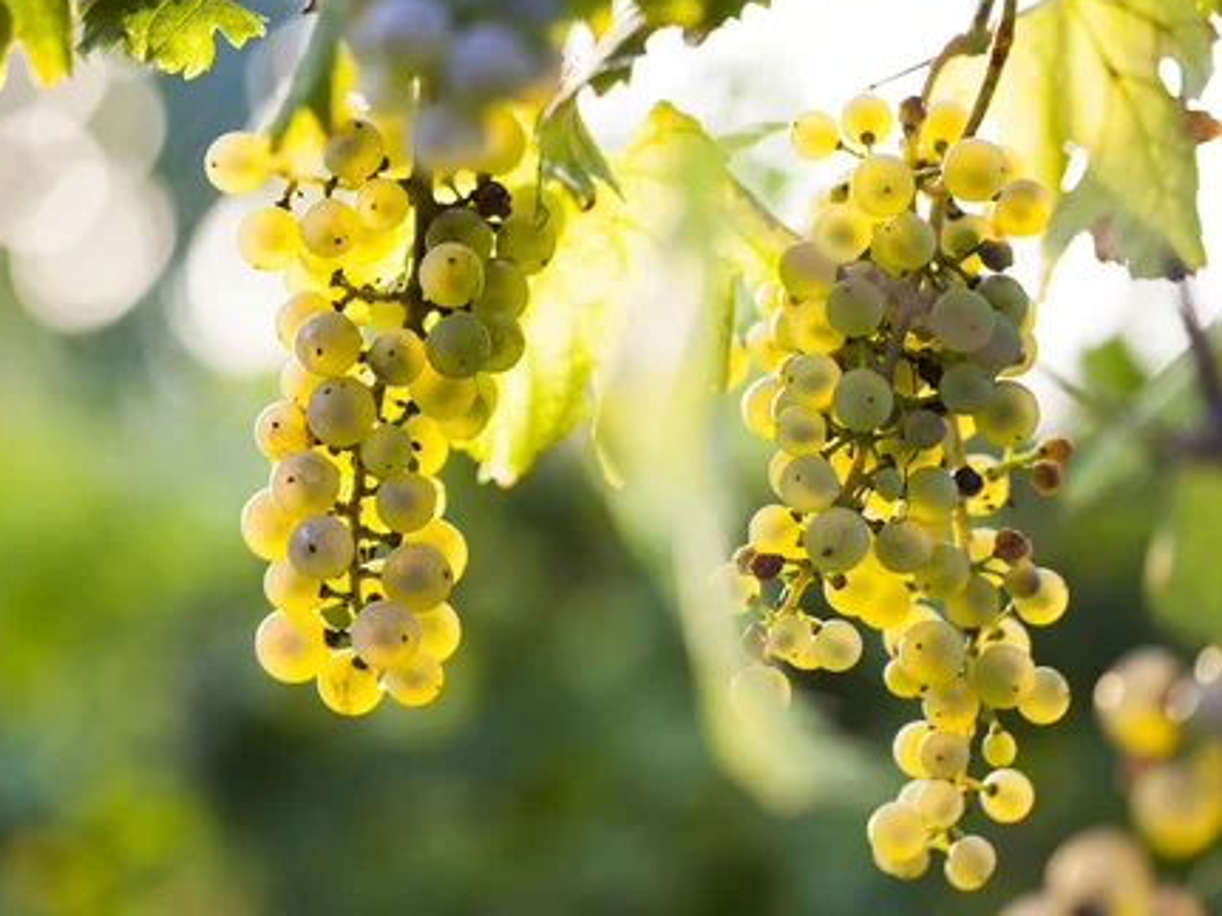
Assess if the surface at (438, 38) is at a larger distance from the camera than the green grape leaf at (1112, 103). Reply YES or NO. NO
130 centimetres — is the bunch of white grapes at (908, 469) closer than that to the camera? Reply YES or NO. YES
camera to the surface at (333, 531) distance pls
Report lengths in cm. around 61 centimetres
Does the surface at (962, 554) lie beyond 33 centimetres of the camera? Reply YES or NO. YES
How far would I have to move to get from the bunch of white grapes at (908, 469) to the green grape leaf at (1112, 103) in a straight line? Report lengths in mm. around 112 millimetres
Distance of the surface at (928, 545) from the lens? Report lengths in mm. around 611 millimetres
